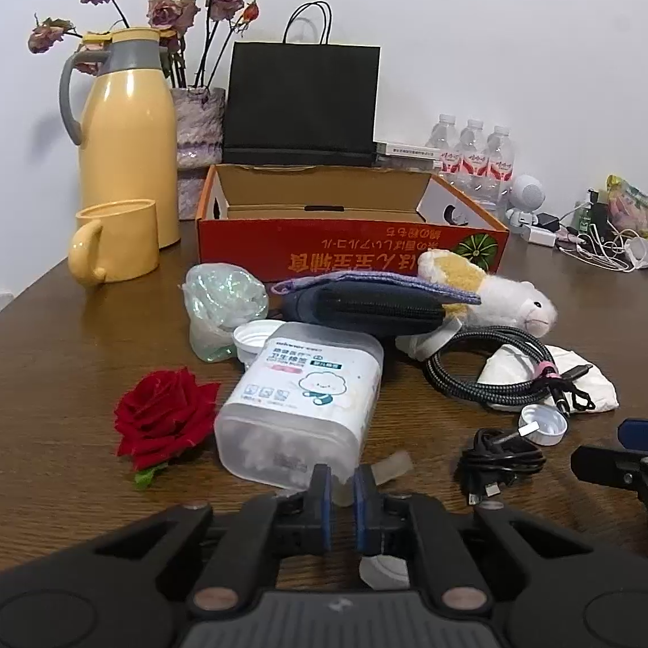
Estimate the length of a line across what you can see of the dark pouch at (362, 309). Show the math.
Physical size ≈ 2.5 cm
Edge pixels: (359, 330), (368, 282)
Size in the image = √((368 − 359)² + (330 − 282)²) = 49 px
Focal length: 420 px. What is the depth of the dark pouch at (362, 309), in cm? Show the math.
Depth = focal length × physical size / size in the image = 420 × 2.5 / 49 = 21.4 cm
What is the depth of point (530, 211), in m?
0.80
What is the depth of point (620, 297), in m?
0.51
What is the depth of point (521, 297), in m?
0.30
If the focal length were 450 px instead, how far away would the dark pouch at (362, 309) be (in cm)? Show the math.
Depth = focal length × physical size / size in the image = 450 × 2.5 / 49 = 23.0 cm
